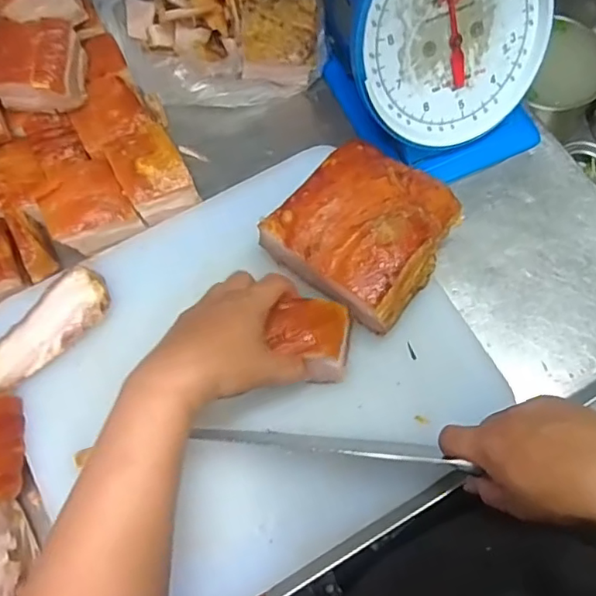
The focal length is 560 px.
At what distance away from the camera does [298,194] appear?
1.622 feet

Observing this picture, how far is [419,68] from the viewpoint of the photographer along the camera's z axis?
0.523 metres

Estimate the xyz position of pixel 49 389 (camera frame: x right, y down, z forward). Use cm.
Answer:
(-21.8, 8.2, 51.8)

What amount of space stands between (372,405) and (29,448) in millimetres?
300

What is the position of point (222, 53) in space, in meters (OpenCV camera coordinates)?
(-0.085, -0.282, 0.666)

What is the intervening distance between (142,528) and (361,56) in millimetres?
415

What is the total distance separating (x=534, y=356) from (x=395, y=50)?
0.313 m

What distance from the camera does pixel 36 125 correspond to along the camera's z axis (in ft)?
1.969

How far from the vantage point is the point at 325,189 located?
1.604 ft

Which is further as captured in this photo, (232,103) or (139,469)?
(232,103)

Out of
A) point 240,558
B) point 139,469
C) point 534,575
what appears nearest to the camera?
point 534,575

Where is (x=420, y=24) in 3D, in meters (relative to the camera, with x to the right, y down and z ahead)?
(0.111, -0.245, 0.501)

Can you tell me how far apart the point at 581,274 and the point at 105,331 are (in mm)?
466

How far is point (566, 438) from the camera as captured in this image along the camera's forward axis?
0.331 m

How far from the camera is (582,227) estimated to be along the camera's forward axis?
558 millimetres

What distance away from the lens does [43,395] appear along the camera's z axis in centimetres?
51.6

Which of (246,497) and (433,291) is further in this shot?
(433,291)

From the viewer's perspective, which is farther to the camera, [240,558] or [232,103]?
[232,103]

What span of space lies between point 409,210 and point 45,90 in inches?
14.18

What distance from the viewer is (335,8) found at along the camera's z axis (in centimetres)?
59.1

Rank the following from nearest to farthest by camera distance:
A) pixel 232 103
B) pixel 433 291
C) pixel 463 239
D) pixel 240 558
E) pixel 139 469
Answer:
pixel 139 469 < pixel 240 558 < pixel 433 291 < pixel 463 239 < pixel 232 103

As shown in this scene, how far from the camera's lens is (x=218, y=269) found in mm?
547

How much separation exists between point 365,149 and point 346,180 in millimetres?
51
